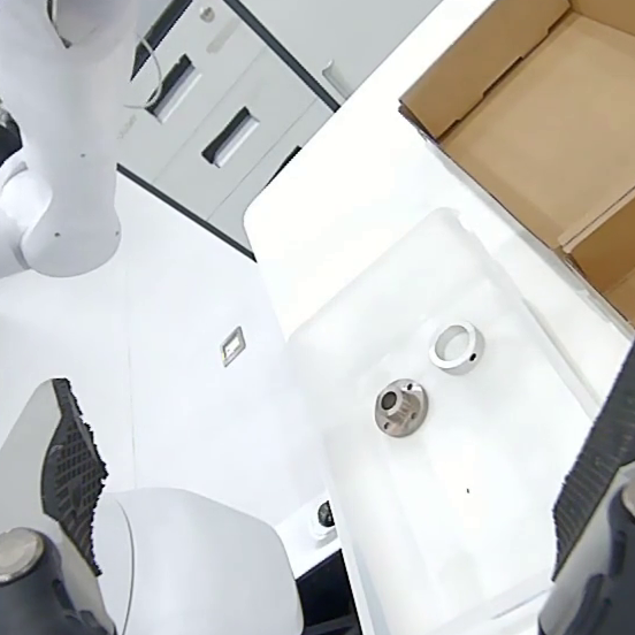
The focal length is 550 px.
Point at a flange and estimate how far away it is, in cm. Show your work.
Position in the image: (397, 407)
Edges: (380, 429), (421, 388)
Size in the image = sqrt((421 - 380)^2 + (429 - 388)^2) = 58 px
Real size ≈ 5.5 cm
Depth = focal length * real size / size in the image = 550 * 5.5 / 58 = 52.2 cm
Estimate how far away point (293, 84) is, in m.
1.052
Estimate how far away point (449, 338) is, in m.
0.518
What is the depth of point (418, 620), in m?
0.430
